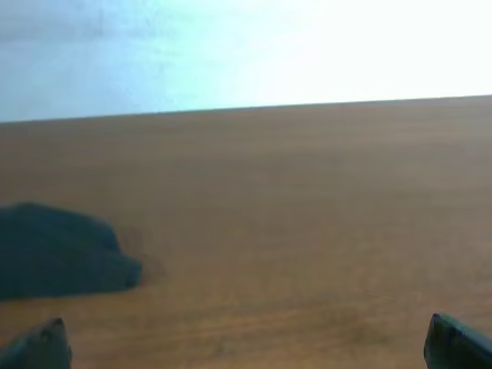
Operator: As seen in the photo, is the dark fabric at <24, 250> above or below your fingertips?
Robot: Above.
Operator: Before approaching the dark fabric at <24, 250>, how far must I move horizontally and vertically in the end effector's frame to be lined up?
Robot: 0.182 metres to the left / 0.090 metres down.
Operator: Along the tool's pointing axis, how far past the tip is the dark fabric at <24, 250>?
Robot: ~0.177 metres.
